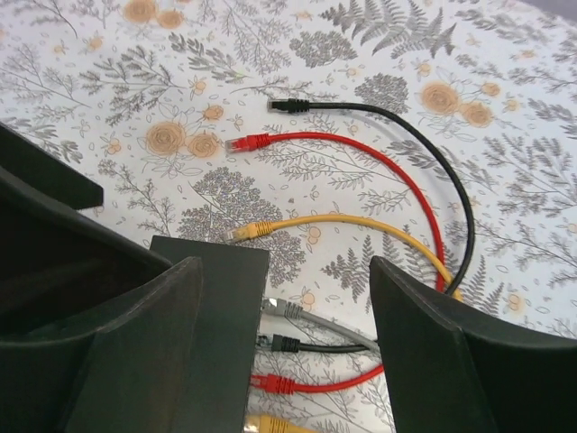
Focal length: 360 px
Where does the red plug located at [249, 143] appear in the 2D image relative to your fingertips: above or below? above
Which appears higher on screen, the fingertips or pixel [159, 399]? the fingertips
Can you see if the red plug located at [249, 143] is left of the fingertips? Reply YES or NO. YES
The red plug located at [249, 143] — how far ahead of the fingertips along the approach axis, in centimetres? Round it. 19
